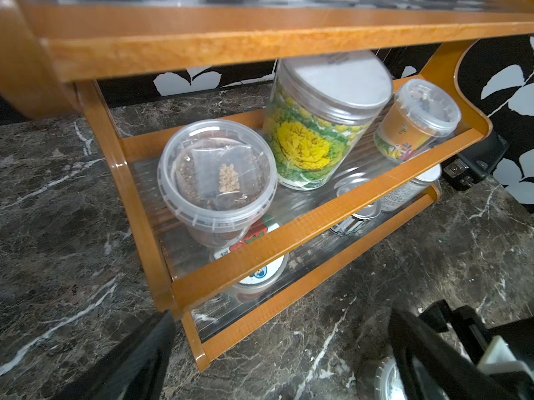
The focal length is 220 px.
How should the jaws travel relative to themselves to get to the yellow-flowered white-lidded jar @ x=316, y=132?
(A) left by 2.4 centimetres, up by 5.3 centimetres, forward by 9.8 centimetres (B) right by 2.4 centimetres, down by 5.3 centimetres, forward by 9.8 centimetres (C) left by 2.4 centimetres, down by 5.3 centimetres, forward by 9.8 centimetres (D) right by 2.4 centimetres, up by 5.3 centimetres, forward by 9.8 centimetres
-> D
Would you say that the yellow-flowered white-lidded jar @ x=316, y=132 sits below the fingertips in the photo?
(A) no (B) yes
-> A
